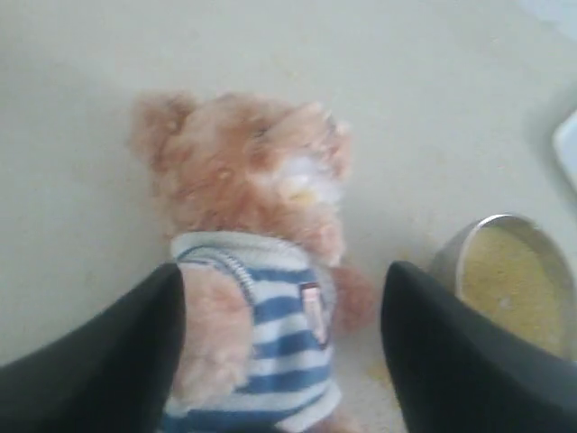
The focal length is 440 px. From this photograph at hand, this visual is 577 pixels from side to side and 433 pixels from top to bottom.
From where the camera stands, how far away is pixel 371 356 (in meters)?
0.346

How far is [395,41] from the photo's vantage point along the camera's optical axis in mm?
483

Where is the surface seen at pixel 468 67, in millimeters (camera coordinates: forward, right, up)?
(525, 213, 152)

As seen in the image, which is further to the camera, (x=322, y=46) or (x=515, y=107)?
(x=515, y=107)

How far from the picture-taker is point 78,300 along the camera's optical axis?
0.272 metres

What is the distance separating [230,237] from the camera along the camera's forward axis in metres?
0.231

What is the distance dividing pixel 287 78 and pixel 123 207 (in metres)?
0.187

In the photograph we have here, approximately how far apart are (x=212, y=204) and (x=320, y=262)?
71mm

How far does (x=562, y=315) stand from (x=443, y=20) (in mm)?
350

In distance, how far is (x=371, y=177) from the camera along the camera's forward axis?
40.6 cm

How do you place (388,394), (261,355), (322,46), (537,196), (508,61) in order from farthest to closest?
(508,61)
(537,196)
(322,46)
(388,394)
(261,355)

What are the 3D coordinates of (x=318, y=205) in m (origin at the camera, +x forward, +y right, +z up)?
(0.262, 0.019, -0.005)

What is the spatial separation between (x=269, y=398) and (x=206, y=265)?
7.1 cm

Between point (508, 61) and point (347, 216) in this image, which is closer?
point (347, 216)

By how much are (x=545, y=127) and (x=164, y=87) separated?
0.463 metres

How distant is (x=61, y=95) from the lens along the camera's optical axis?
30.9 cm

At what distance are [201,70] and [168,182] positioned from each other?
0.462 ft

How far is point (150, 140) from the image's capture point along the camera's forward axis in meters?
0.272

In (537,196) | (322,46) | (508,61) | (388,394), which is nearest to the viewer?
(388,394)

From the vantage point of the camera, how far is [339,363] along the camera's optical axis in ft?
1.096

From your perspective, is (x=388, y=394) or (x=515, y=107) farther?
(x=515, y=107)

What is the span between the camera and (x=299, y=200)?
25.5 cm

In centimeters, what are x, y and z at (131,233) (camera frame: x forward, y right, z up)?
(29.7, -10.4, -2.4)
